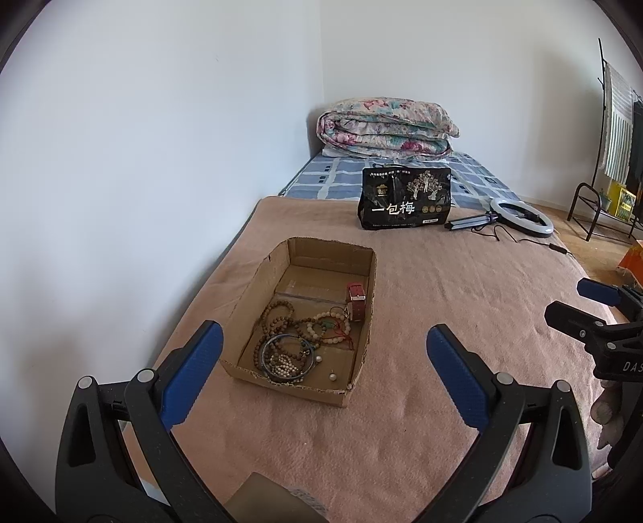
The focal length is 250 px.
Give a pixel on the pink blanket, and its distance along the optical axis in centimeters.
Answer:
[442, 317], 35.8 centimeters

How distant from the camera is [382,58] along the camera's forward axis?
123.2 cm

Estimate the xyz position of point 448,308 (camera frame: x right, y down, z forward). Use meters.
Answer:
(0.214, 0.092, 0.373)

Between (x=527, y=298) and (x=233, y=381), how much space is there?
1.767 feet

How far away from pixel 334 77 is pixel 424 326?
5.408ft

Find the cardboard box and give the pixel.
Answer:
(359, 361)

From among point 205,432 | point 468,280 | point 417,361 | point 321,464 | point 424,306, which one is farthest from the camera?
point 468,280

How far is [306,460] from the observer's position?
20.4 cm

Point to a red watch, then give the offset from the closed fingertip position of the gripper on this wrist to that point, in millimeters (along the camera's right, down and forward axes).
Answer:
(357, 302), offset (48, 31, 201)

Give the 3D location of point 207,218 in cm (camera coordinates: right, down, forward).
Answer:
(-23.9, -7.4, 47.7)

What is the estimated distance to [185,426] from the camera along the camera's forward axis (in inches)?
8.86

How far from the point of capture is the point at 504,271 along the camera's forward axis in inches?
17.04

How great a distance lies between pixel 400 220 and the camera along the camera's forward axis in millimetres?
582

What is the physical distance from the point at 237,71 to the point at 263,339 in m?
0.616

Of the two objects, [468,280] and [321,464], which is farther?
[468,280]

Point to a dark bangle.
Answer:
(286,356)

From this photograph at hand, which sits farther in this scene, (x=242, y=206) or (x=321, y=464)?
(x=242, y=206)

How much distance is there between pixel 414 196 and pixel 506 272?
0.284m

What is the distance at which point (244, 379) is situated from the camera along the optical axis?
0.275 metres

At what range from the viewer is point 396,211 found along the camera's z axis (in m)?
0.570

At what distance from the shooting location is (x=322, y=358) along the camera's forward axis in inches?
12.35
